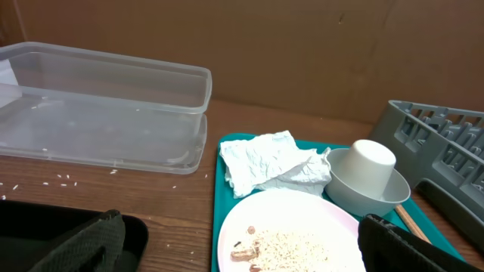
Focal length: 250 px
From the camera's view, relative to the cup, the black tray at pixel column 34, row 223 is on the left.
Gripper direction (vertical, image) to get away from the black tray at pixel column 34, row 223: up.
Toward the black tray at pixel column 34, row 223, the cup must move in the image in this vertical direction: down.
